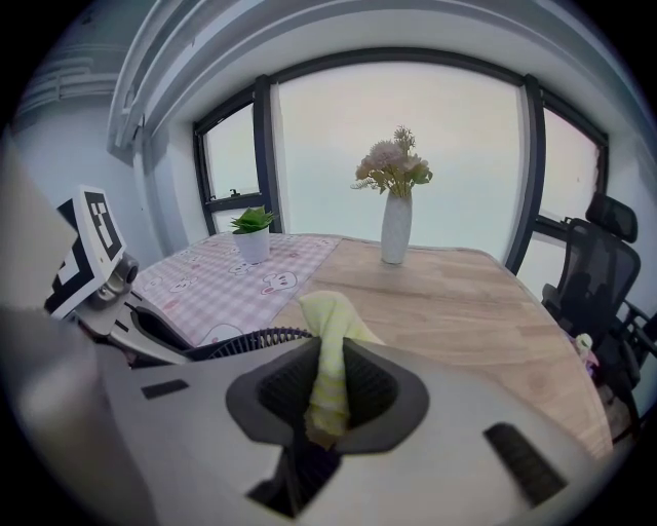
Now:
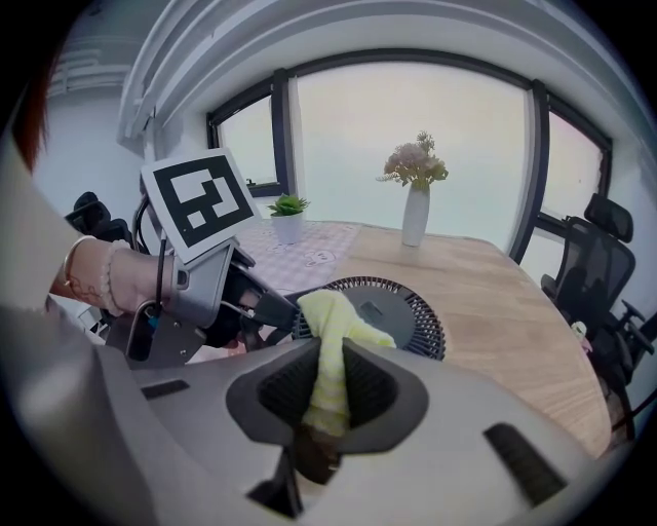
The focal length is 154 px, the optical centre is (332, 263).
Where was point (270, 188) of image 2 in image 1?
[253, 199]
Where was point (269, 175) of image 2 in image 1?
[252, 185]
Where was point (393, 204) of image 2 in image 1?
[379, 213]
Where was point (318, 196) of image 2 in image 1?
[301, 207]
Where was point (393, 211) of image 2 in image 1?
[380, 220]
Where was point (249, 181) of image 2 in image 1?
[234, 191]
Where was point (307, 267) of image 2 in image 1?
[262, 295]
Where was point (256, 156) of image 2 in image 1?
[239, 166]
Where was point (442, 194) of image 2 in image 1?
[429, 201]
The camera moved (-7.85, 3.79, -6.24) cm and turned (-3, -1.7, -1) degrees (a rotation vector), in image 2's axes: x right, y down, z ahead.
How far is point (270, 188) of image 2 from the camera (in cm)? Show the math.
Same point in image 1: (253, 199)
Lens distortion: too large to triangulate
Depth by eye ≈ 111.8 cm
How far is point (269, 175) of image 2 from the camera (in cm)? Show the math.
Same point in image 1: (252, 185)
Lens distortion: too large to triangulate
Depth by eye ≈ 114.7 cm
